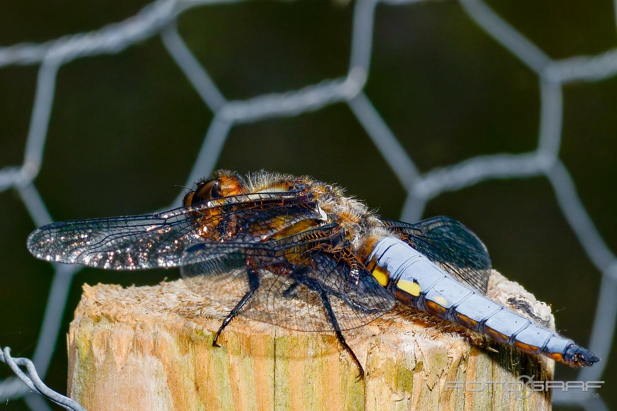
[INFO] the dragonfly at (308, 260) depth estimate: 8.5 cm
